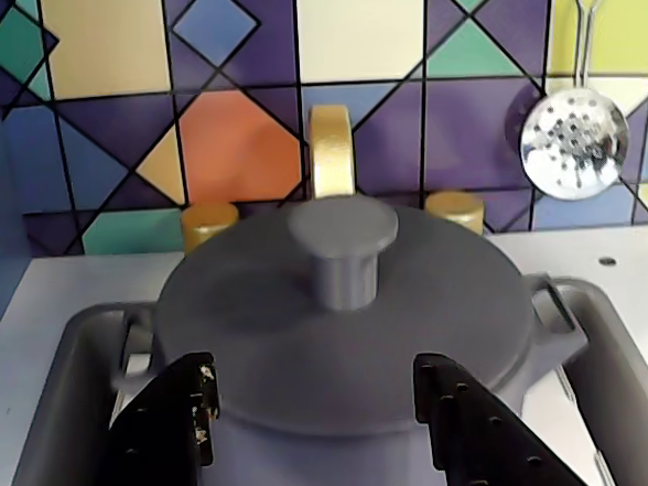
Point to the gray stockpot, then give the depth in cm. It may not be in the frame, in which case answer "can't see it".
[346, 412], 14 centimetres
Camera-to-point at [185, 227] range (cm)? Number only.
30
